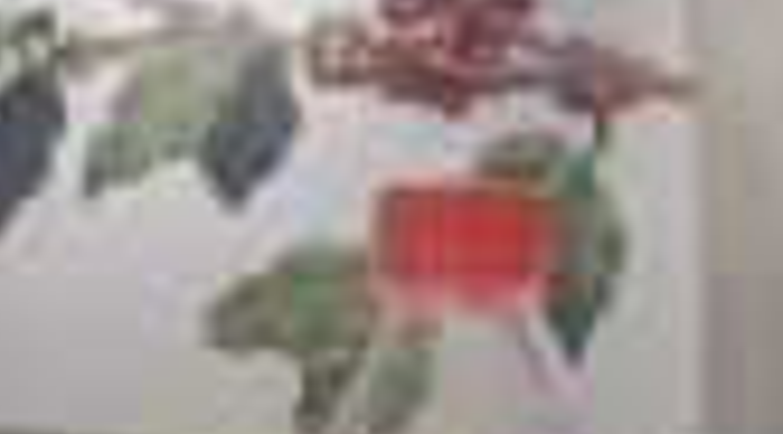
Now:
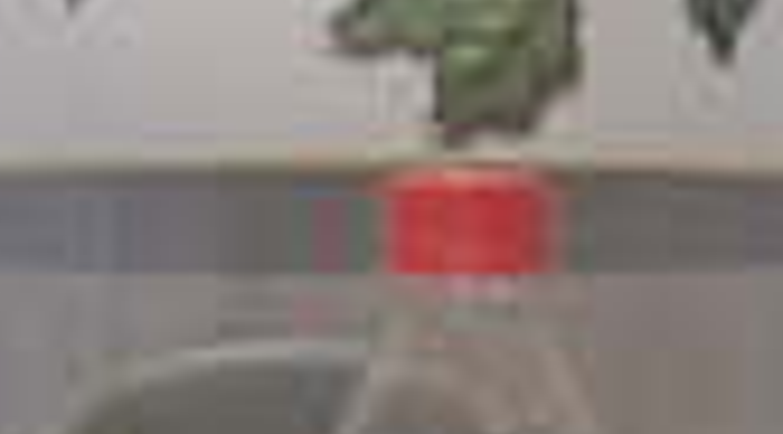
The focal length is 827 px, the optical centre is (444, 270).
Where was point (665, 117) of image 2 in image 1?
[518, 413]
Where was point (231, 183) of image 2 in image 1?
out of view
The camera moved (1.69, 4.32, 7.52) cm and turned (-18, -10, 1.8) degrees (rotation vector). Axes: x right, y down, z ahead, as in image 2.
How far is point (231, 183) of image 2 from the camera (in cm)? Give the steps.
Match in image 1: out of view, so can't triangulate
Estimated depth ≈ 125.5 cm
